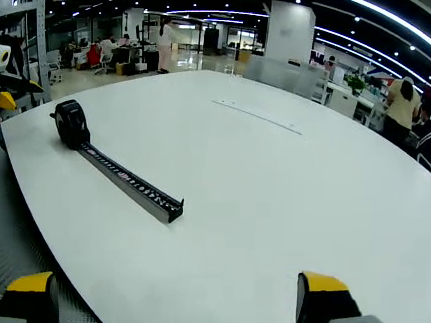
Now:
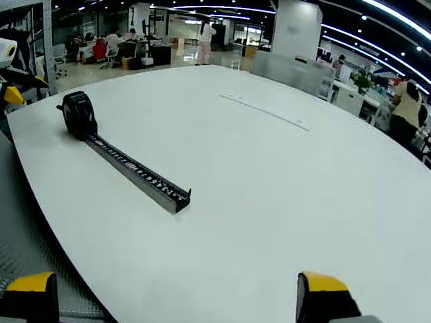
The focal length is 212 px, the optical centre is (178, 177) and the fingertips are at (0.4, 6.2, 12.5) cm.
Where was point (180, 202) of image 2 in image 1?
[173, 213]
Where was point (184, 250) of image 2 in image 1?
[177, 260]
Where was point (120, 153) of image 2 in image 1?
[112, 163]
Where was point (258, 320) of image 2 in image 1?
out of view
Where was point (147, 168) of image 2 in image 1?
[139, 178]
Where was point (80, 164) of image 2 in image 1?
[73, 173]
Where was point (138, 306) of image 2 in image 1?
[133, 312]
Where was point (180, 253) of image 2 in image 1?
[173, 263]
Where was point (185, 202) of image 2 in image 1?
[178, 212]
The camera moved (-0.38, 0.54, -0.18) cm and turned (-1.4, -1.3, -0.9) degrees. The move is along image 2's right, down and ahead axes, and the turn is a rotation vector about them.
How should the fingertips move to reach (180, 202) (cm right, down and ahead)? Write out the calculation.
Match in image 1: (173, 213)
Lens distortion: small
Without the rotation = (173, 213) rotated by (1.4, 1.3, 0.9) degrees = (177, 208)
Disparity in y = 208 - 202 = 6 px, too small to triangulate
Depth ~ 24.8 cm
Right of the camera = (x - centre x) * depth / focal length = (180 - 178) * 24.8 / 212 = 0.2 cm
Down from the camera = (y - centre y) * depth / focal length = (202 - 177) * 24.8 / 212 = 2.9 cm
From the fingertips = (right, down, depth) - fingertips = (0.2, 2.9, 24.8) - (0.4, 6.2, 12.5) = (-0.2, -3.3, 12.3) cm
Between the fingers? no
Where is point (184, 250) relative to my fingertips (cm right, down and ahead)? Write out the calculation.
Match in image 1: (177, 260)
Lens distortion: small
Without the rotation = (177, 260) rotated by (1.4, 1.3, 0.9) degrees = (181, 254)
Disparity in y = 254 - 250 = 4 px, too small to triangulate
Depth ~ 21.1 cm
Right of the camera ~ 0.6 cm
Down from the camera ~ 7.6 cm
From the fingertips = (right, down, depth) - fingertips = (0.6, 7.6, 21.1) - (0.4, 6.2, 12.5) = (0.2, 1.4, 8.6) cm
Between the fingers? no
